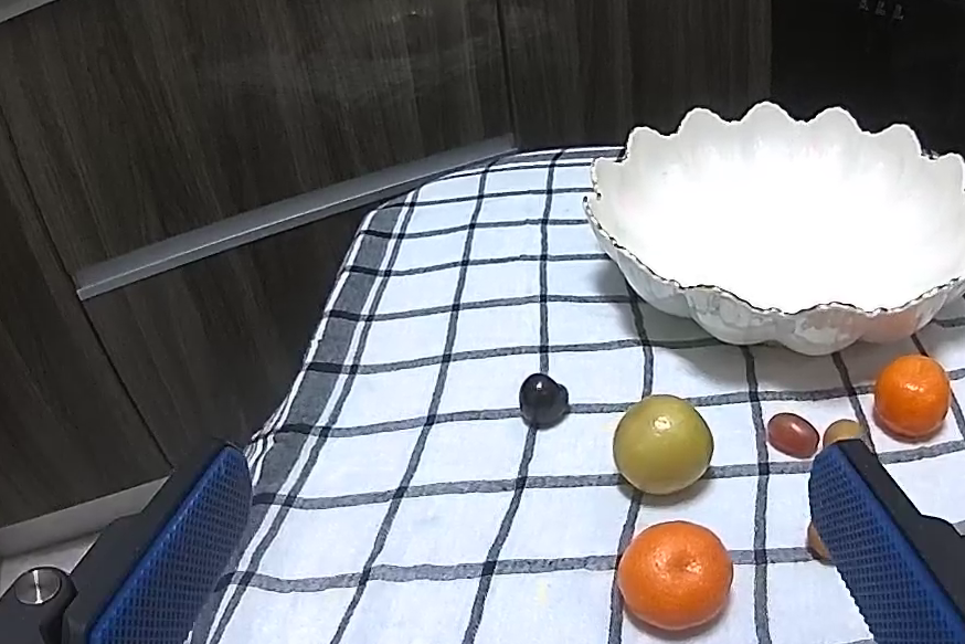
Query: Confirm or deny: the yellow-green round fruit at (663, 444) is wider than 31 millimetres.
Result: yes
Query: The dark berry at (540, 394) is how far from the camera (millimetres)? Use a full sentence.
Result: From where the picture was taken, the dark berry at (540, 394) is about 361 millimetres away.
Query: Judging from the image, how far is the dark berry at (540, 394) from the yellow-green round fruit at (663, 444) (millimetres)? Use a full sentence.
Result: From the dark berry at (540, 394) to the yellow-green round fruit at (663, 444) it is 85 millimetres.
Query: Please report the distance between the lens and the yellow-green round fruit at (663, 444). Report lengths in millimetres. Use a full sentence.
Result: Relative to the camera, the yellow-green round fruit at (663, 444) sits at a depth of 298 millimetres.
